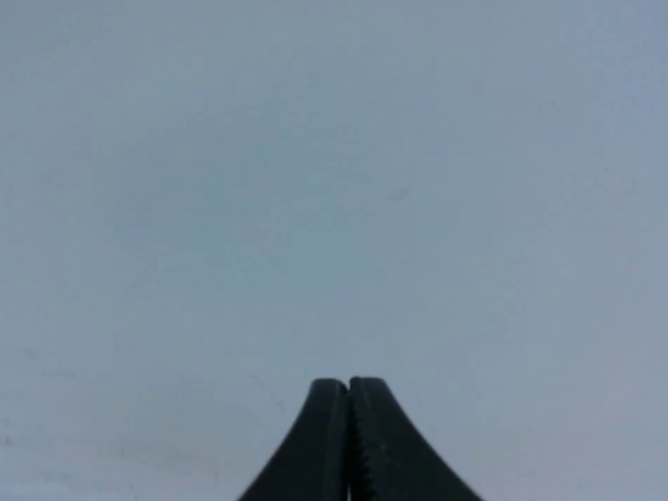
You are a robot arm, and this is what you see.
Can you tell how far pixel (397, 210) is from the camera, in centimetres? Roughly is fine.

29 cm

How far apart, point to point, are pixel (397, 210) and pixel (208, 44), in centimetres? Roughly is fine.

11 cm

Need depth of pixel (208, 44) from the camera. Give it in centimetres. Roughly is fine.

28 cm

